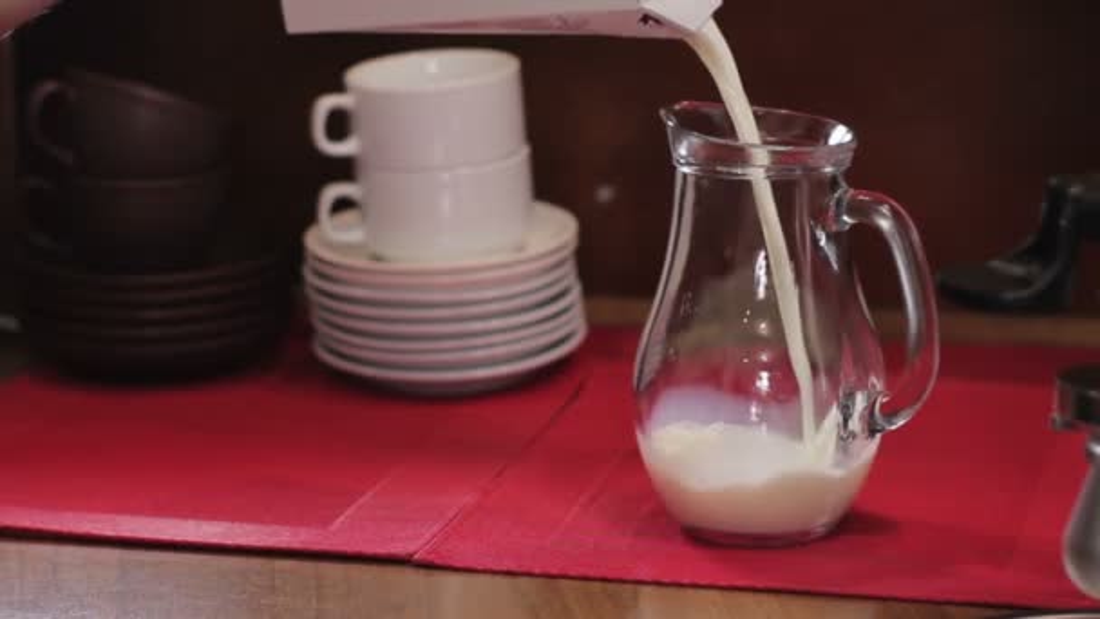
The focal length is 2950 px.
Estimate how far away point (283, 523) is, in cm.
138.8
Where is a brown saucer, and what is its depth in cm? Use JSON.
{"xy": [203, 274], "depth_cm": 157.7}
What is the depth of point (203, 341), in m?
1.585
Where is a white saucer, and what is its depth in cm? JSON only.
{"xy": [534, 247], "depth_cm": 158.1}
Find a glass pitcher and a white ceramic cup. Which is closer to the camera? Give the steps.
Glass pitcher: pixel (742, 342), depth ≈ 133.7 cm
White ceramic cup: pixel (435, 210), depth ≈ 155.9 cm
Depths: 133.7 < 155.9
Closer: glass pitcher
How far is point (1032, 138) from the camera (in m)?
1.612
